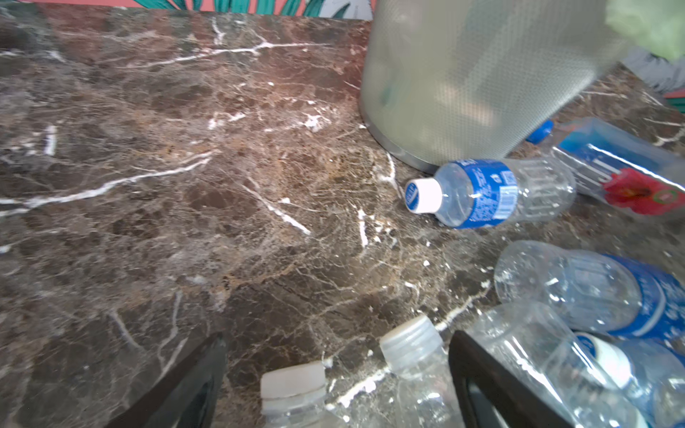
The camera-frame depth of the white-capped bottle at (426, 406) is 181 millimetres.
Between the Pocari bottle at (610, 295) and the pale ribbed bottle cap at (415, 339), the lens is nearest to the pale ribbed bottle cap.
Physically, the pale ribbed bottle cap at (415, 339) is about 39 millimetres in length.
